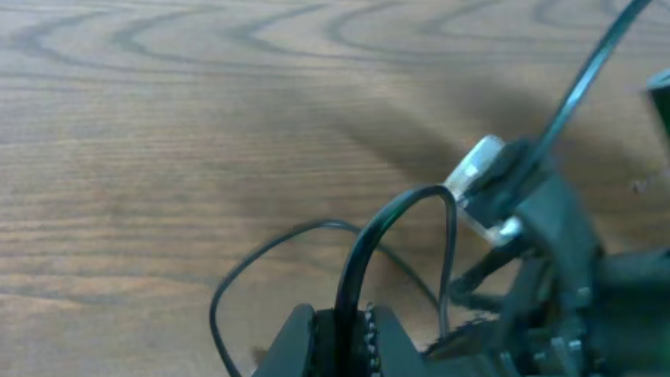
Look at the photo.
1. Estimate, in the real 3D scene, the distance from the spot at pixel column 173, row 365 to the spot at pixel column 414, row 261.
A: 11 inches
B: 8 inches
B
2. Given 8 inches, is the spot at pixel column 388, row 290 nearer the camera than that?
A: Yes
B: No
B
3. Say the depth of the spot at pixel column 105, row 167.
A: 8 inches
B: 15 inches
B
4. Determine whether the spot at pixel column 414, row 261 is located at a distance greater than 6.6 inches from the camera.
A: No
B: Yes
B
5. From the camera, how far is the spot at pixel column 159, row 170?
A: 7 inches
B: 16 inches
B
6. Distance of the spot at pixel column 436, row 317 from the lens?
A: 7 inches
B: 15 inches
B
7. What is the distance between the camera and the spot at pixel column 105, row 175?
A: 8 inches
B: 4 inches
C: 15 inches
C
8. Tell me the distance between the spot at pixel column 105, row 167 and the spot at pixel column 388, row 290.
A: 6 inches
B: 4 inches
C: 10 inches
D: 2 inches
C
